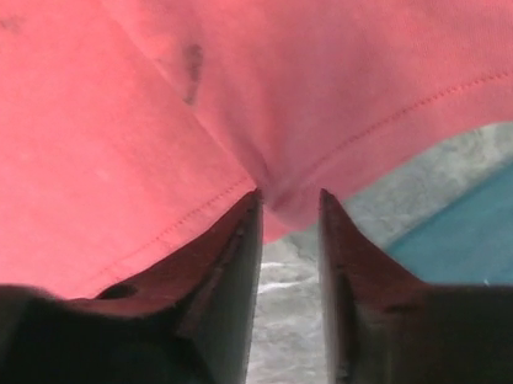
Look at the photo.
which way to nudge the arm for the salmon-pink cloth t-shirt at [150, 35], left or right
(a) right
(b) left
b
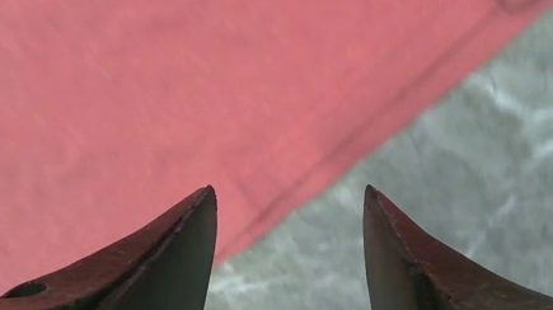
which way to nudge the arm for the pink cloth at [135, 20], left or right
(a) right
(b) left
b
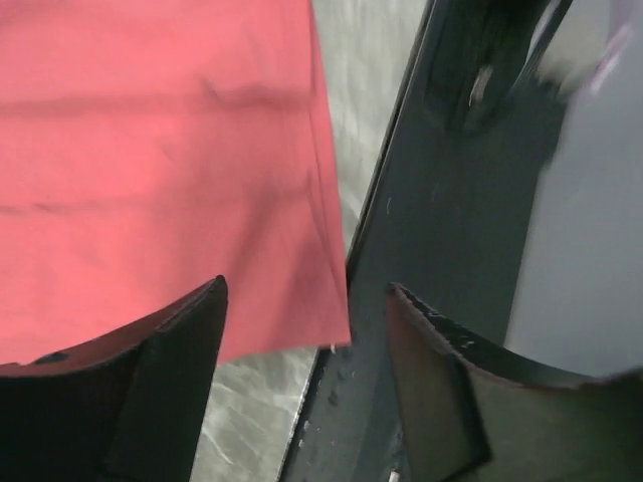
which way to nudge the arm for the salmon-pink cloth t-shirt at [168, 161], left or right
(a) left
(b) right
a
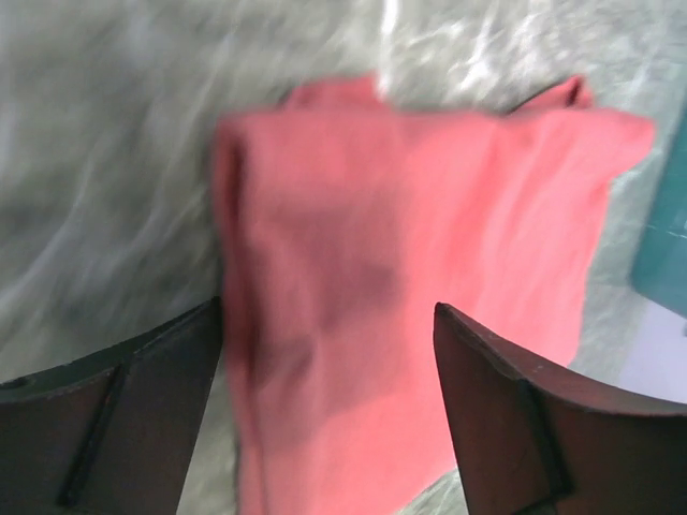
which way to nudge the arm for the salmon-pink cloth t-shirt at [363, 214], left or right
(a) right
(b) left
a
